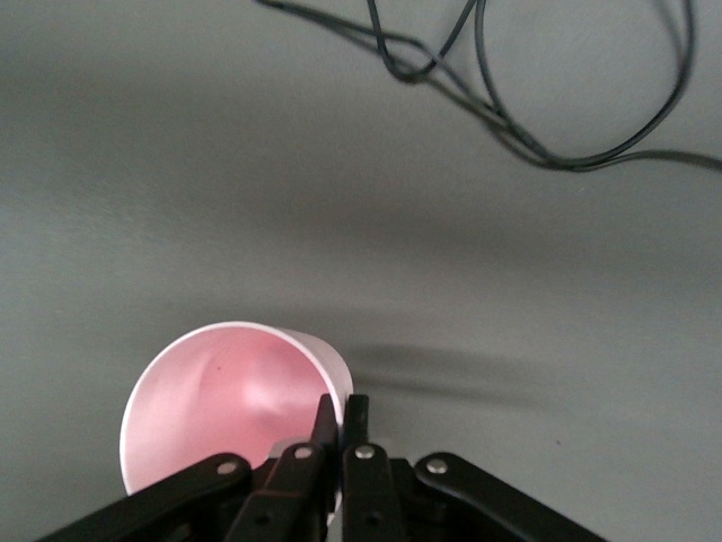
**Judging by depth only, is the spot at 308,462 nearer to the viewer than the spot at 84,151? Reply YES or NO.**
YES

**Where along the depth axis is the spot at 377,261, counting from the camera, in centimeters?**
26.9 centimetres

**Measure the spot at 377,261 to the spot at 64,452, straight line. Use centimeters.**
23.6 centimetres

